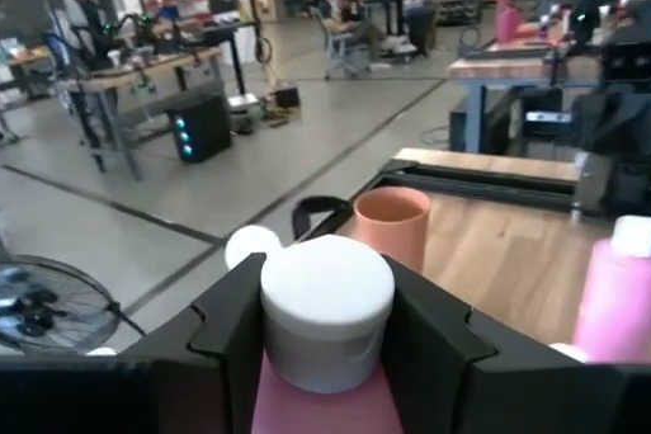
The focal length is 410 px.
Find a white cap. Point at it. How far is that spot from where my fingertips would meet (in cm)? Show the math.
Where the fingertips would meet: pixel (321, 281), depth ≈ 11.0 cm
White cap: pixel (640, 231), depth ≈ 30.1 cm
Ahead = object depth − fingertip depth = 30.1 − 11.0 = 19.1 cm
Right of the fingertips ≈ 25.4 cm
Down from the fingertips ≈ -0.2 cm
Distance = √(ahead² + right² + down²) = √(19.1² + 25.4² + (-0.2)²) = 31.8 cm
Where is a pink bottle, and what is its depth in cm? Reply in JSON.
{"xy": [631, 269], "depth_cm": 30.3}
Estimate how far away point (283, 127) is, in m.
4.154
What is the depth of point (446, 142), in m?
3.141
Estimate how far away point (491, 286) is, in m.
0.505
